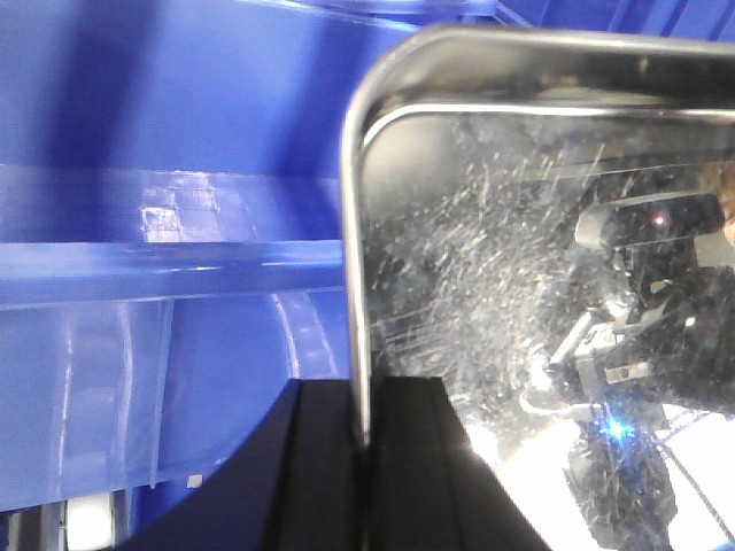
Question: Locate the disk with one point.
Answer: Not in the image

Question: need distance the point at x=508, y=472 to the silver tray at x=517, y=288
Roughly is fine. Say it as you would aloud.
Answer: Five centimetres

